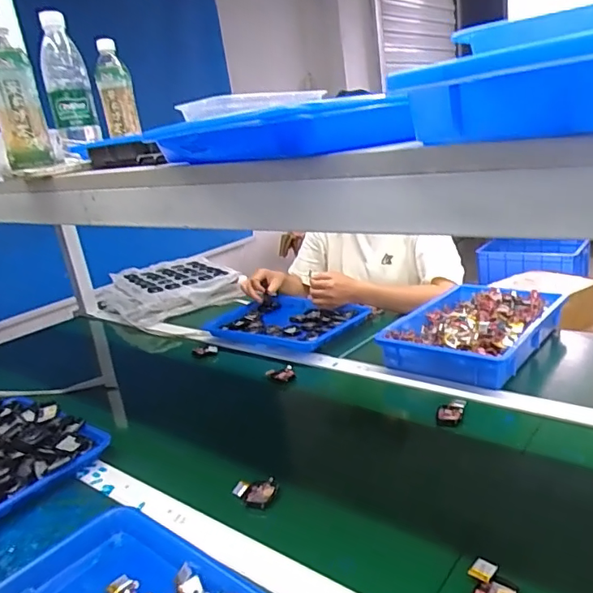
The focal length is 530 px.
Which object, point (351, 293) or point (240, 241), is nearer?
point (351, 293)

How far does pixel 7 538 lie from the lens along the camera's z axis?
667 millimetres

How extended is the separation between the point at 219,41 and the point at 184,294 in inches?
51.64

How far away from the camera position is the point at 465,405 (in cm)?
76.5

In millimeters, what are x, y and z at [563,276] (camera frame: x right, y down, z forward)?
(1269, -96, 2433)

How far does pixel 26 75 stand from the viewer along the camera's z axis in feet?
2.527

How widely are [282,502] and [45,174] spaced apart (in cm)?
47.1

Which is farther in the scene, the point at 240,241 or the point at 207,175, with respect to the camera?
the point at 240,241

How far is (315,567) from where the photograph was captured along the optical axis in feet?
2.073

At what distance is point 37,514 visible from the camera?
696 millimetres

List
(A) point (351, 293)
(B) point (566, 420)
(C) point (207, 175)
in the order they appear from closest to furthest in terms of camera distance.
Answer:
(C) point (207, 175), (B) point (566, 420), (A) point (351, 293)

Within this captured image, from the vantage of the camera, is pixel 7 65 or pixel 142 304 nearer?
pixel 7 65

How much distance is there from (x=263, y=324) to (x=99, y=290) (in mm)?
643

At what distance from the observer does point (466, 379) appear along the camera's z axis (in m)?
0.831

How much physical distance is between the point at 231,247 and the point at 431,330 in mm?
1544

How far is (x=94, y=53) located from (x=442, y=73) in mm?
791

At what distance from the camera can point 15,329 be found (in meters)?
1.882

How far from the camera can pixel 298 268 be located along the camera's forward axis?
1454 mm

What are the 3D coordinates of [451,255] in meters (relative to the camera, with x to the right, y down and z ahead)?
(0.357, -0.095, 1.194)

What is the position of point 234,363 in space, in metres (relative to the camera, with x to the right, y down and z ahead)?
(-0.126, 0.140, 1.101)

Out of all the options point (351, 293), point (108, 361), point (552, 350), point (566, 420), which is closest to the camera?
point (566, 420)

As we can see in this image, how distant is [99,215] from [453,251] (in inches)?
33.22

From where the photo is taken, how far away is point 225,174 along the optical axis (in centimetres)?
44.1
